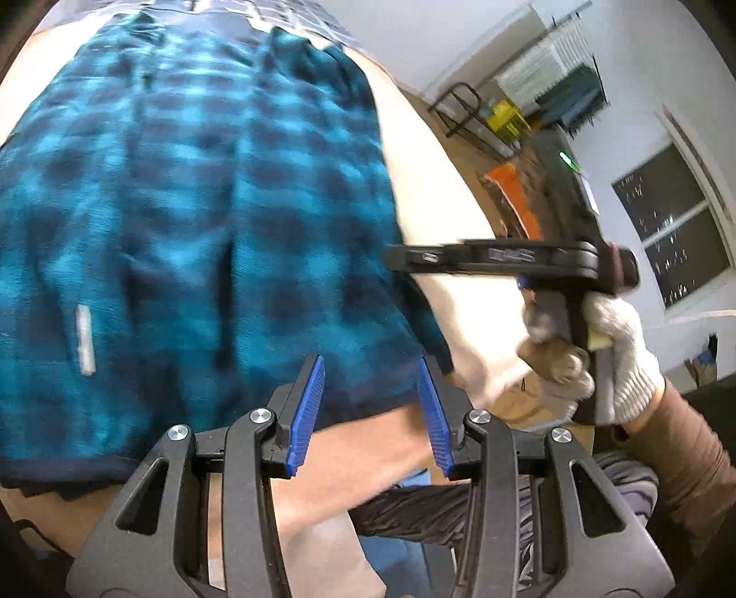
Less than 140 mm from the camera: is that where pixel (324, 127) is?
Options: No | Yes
No
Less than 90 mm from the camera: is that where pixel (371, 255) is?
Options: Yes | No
No
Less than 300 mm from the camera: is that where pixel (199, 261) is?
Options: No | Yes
Yes
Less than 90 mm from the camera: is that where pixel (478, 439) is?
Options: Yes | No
Yes
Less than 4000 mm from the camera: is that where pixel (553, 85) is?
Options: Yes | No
Yes
